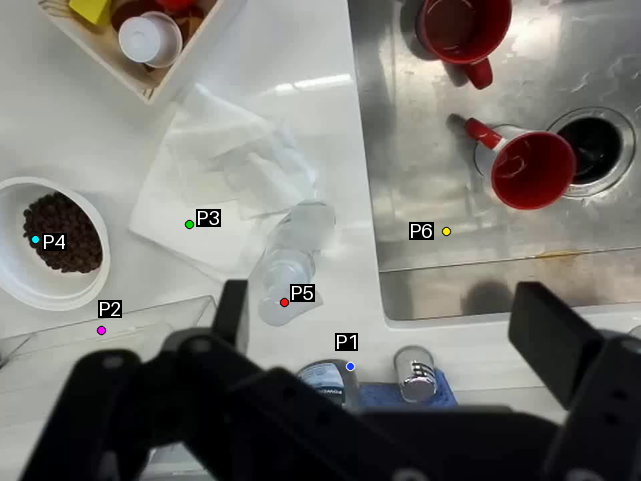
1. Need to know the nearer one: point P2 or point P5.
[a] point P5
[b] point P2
a
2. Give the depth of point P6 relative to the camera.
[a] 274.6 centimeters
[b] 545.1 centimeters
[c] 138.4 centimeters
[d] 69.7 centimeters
d
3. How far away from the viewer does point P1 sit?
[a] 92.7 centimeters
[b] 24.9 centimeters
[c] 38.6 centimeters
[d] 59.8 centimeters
d
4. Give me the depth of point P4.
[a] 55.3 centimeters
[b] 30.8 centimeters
a
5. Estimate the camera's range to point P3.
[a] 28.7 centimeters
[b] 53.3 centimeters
b
